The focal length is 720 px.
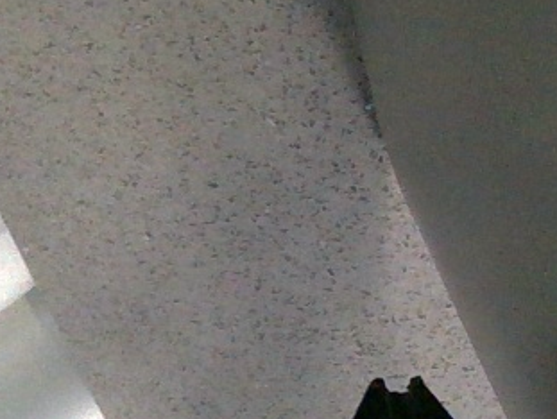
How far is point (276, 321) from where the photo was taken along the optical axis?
0.330m

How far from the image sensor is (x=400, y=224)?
0.273m

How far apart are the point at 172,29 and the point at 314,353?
0.505ft

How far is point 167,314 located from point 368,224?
0.438 ft

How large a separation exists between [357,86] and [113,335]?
216mm

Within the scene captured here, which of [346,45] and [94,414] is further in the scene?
[94,414]

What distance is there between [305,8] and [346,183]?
2.63 inches

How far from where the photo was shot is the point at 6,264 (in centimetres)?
39.1

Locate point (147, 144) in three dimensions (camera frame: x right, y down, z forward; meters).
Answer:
(-0.056, -0.028, 0.316)

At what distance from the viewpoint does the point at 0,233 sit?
39.1cm

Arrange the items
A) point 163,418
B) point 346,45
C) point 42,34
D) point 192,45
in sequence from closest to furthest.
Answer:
point 346,45, point 192,45, point 42,34, point 163,418

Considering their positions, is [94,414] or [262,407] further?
[94,414]

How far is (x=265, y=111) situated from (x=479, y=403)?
0.495 feet

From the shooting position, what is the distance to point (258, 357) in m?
0.347

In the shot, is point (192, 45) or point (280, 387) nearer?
point (192, 45)

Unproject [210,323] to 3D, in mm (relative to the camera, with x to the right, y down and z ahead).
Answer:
(-33, 56, 352)

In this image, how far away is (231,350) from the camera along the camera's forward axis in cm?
35.5

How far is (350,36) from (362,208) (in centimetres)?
6.7

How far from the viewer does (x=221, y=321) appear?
0.348 meters

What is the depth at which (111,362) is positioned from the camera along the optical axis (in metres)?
0.410

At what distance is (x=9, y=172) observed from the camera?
0.371 meters

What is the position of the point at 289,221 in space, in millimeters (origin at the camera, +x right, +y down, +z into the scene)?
(5, 5, 298)

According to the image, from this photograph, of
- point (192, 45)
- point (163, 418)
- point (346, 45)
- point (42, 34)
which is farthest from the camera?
point (163, 418)
